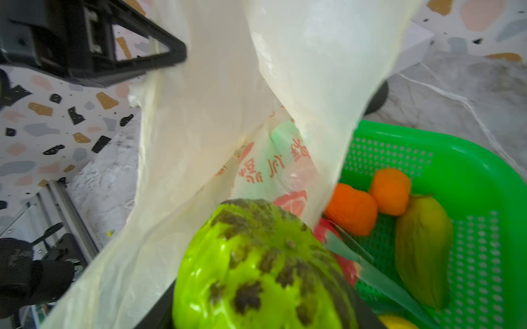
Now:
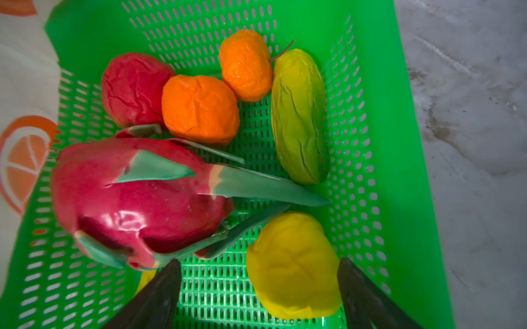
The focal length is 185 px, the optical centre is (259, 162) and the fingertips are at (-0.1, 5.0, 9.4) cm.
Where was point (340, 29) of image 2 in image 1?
[484, 212]
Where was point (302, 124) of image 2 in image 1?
[434, 259]
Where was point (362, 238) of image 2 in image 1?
out of view
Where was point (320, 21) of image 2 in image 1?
[463, 193]
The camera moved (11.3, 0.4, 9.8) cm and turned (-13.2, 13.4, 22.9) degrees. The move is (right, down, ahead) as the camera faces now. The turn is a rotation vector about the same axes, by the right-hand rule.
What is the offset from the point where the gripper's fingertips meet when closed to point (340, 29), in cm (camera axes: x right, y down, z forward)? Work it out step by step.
In image 1: (484, 212)
Lens distortion: small, but non-square pixels can throw off triangulation
Estimated depth ≈ 13.1 cm
Right of the camera ≈ 5.8 cm
Down from the camera ≈ -8.9 cm
From the fingertips = (right, down, depth) - fingertips = (5.8, -8.9, 13.1) - (-0.1, 5.0, 9.4) = (5.9, -13.9, 3.7) cm
Between the fingers? no
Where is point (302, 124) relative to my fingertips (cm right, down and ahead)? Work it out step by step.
In image 1: (434, 259)
Lens distortion: small
Without the rotation = (434, 259) rotated by (13.2, -13.4, -22.9) degrees = (372, 149)
Parallax in x = 372 - 302 = 70 px
Pixels from centre = 372 - 259 = 113 px
Depth = (focal length · move right - pixels from centre · move ahead) / parallax = (185 · 11.3 - 113 · 9.8) / 70 = (2090.5 - 1107.4) / 70 = 983.1 / 70 = 14.0 cm
Right of the camera ≈ 3.3 cm
Down from the camera ≈ -2.7 cm
From the fingertips = (right, down, depth) - fingertips = (3.3, -2.7, 14.0) - (-0.1, 5.0, 9.4) = (3.4, -7.7, 4.6) cm
Between the fingers? no
